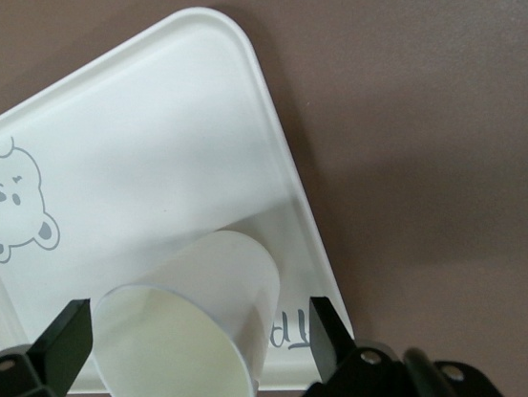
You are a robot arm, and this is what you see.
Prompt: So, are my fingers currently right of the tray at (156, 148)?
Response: Yes.

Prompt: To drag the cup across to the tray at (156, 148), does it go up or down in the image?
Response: Up.

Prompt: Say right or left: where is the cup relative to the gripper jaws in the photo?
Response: Left.

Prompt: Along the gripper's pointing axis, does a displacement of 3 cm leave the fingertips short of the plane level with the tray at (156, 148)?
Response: Yes.

